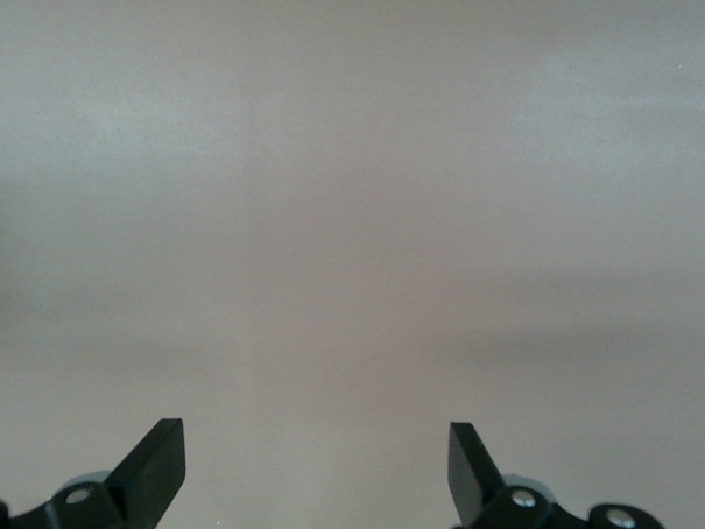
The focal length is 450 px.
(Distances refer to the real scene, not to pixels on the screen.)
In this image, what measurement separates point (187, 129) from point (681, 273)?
0.64 metres

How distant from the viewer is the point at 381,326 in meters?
0.58

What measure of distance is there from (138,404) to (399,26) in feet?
1.91

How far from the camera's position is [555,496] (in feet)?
2.02

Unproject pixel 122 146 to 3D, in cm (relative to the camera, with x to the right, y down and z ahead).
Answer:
(-27.9, -14.4, 54.4)

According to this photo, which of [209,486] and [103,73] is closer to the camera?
[103,73]

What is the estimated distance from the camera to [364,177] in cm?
54.7

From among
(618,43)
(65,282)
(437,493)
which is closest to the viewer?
(618,43)

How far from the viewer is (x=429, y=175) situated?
0.55 metres

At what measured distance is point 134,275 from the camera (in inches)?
22.52

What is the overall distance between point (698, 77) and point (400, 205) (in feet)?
1.23

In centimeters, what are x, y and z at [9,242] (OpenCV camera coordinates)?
(-43.6, -2.8, 56.7)

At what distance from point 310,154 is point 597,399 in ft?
1.60

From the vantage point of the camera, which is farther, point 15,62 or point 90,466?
point 90,466

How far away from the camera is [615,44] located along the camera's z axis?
517 mm

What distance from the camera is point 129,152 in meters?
0.55

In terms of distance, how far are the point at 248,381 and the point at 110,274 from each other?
0.23 meters

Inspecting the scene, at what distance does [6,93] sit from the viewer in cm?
53.6

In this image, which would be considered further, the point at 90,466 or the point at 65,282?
the point at 90,466

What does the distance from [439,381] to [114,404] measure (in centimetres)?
43.8

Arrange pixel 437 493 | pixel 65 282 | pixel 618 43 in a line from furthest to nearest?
pixel 437 493 → pixel 65 282 → pixel 618 43

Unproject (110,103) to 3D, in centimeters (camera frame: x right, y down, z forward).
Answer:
(-29.0, -19.3, 53.6)

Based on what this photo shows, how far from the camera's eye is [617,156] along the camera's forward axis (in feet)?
1.77
